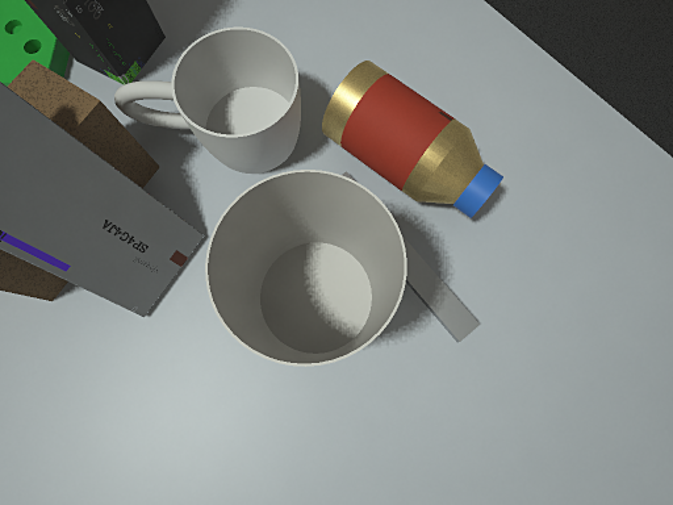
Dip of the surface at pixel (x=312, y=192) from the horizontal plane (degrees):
88
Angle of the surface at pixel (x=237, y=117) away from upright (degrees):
90
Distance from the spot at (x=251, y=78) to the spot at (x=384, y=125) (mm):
105
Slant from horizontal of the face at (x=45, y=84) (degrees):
0
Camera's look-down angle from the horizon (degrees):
76
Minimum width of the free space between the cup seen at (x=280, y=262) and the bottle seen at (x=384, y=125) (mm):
44
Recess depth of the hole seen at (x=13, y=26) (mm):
5
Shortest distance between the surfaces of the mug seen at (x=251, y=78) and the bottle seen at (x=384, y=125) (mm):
14
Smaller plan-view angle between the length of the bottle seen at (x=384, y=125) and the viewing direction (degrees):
52
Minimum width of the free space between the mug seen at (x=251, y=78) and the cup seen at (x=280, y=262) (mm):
47
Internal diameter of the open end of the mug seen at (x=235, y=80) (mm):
67
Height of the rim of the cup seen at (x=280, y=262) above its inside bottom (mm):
92
